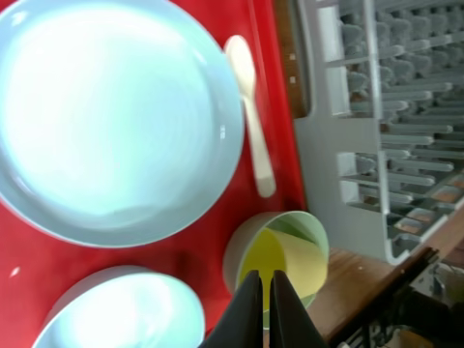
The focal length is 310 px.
The plate seen at x=101, y=117 is located 19.5 centimetres from the end effector's fingertips.
